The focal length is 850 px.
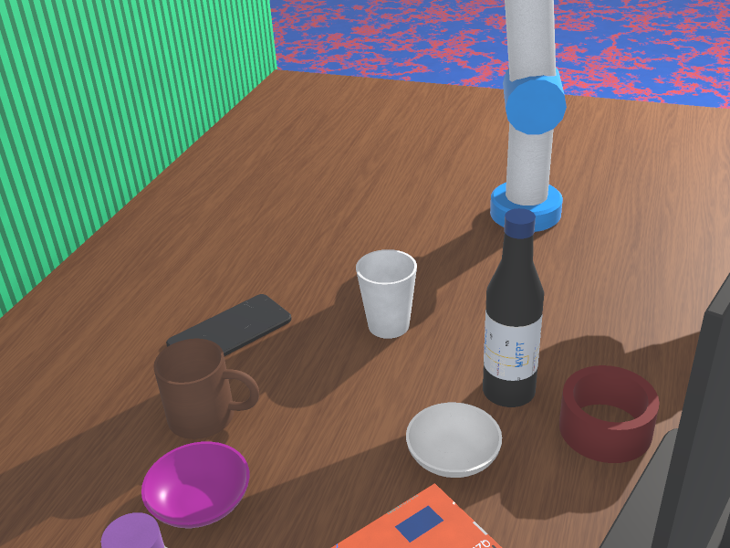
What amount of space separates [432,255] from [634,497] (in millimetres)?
481

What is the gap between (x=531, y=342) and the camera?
2.946ft

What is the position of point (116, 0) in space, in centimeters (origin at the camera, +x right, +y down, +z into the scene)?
(-37.2, -40.9, 126.5)

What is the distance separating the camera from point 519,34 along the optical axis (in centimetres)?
109.4

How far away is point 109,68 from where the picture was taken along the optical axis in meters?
1.273

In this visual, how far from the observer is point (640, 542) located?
78.1 cm

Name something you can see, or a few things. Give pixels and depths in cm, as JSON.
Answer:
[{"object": "cup", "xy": [387, 298], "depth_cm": 100.9}, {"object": "bowl", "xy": [453, 439], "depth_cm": 90.5}, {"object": "mug", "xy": [201, 397], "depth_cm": 89.9}]

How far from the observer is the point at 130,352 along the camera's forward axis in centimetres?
105.9

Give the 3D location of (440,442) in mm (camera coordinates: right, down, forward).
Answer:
(80, 180, 902)

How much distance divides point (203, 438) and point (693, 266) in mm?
688

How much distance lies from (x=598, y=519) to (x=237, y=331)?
0.490 meters

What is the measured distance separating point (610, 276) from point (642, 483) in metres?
0.370

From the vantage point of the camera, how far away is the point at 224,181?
1414mm

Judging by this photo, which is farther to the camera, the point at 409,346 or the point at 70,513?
the point at 409,346

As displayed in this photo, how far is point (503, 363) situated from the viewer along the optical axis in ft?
2.993

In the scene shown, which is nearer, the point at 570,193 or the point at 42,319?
the point at 42,319

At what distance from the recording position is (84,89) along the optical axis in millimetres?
1225

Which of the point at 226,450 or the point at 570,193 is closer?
the point at 226,450
